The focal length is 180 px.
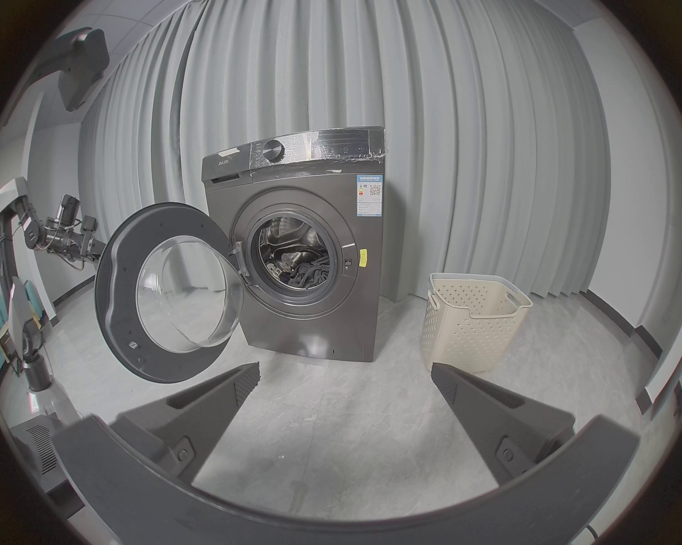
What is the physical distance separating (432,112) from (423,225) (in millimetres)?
646

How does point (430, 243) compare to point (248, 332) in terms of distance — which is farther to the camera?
point (430, 243)

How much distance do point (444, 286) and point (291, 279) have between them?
67.2cm

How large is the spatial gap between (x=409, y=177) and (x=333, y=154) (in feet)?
2.00

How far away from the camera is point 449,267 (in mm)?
1067

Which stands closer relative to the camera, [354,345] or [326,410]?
[326,410]

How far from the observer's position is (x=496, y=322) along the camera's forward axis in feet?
1.69

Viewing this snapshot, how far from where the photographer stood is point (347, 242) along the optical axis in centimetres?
54.1

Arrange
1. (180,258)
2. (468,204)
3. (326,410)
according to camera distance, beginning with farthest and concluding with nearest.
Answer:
(180,258)
(468,204)
(326,410)

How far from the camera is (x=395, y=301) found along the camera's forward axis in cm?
116.8

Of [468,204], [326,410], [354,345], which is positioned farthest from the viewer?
[468,204]

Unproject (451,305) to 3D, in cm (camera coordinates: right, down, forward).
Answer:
(34.7, 10.3, 52.2)

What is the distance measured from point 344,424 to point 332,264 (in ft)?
1.78

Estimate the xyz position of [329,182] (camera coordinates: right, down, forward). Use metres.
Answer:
(-0.031, -0.244, 0.467)

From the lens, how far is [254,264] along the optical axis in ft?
2.07

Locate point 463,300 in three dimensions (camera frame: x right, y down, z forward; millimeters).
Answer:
(569, 131, 757)

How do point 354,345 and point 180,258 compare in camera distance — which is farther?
point 180,258

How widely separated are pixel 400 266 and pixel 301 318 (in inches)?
26.36

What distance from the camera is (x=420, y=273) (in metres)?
1.13

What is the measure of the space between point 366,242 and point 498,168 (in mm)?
1012

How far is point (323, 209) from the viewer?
50.9 centimetres

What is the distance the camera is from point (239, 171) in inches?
18.55

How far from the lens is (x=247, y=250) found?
1.960 feet
